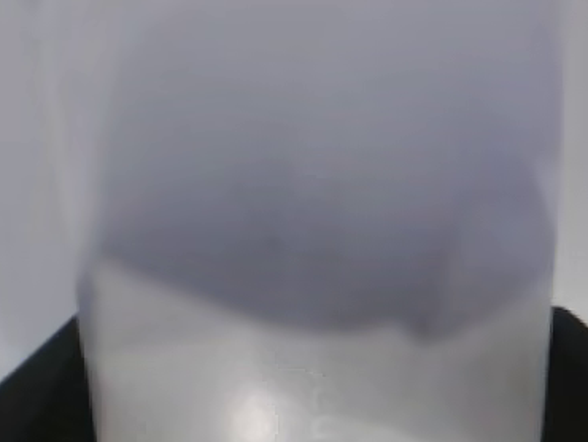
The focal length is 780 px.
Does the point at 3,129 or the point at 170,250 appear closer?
the point at 170,250

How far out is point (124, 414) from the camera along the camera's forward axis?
0.339 feet

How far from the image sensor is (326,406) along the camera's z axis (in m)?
0.10

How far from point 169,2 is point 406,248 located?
0.131 feet

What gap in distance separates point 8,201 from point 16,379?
0.07m

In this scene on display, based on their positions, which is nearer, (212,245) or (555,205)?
(212,245)

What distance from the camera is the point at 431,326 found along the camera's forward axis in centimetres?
9.9

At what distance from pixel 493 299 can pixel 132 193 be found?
47 mm

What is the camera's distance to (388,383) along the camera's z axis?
0.10 m

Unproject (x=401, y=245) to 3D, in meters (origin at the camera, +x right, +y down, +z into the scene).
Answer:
(0.013, 0.003, 0.095)

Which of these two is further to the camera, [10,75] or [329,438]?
[10,75]

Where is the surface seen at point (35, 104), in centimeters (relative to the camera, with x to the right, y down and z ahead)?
(-5.0, -2.3, 15.4)

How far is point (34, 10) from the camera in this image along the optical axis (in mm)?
146

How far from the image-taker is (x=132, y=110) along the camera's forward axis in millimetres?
89

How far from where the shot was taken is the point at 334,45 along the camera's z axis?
87 millimetres

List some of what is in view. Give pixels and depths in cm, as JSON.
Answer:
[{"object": "eraser", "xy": [309, 155], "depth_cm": 9.0}]

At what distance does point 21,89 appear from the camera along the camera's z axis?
5.99 inches

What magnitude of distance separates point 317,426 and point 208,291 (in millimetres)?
24
